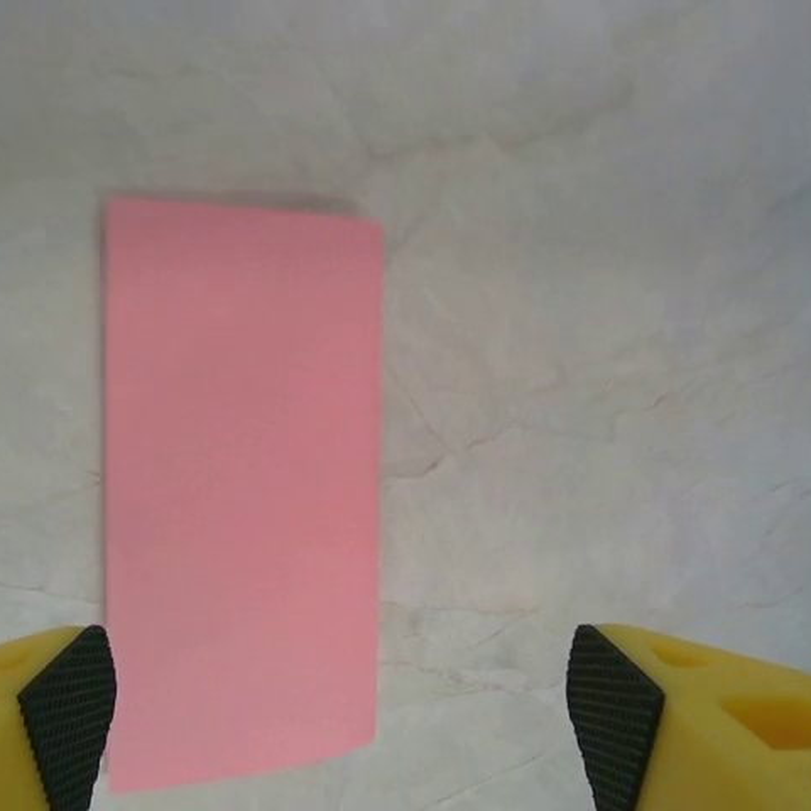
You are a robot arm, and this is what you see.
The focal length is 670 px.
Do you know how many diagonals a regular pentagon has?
A regular pentagon has five diagonals.
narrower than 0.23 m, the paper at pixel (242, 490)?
Yes
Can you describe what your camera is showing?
A pink rectangular sheet lies on a pale, veined surface, with two yellow gripper fingers with dark ridged pads at the lower edges.
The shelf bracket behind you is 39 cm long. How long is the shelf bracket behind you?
39 cm
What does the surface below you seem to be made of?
Marble or marble-look tile
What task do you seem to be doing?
Possibly handling or folding paper
